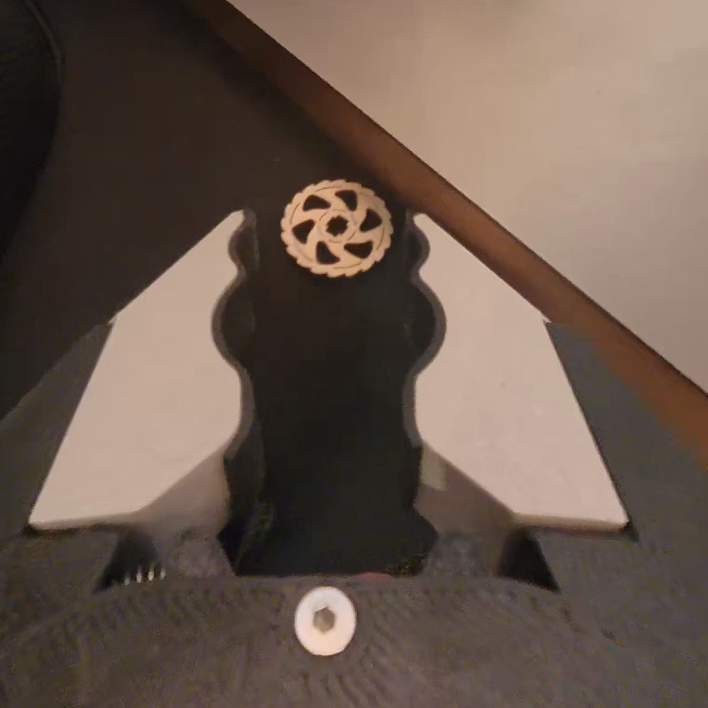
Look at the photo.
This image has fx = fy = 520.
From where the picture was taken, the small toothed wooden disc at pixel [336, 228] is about 6 inches away.
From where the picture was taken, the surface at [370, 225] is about 6 inches away.
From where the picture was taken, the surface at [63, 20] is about 7 inches away.
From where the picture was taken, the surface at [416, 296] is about 4 inches away.
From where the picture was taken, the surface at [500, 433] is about 3 inches away.
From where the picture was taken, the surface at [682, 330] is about 4 inches away.
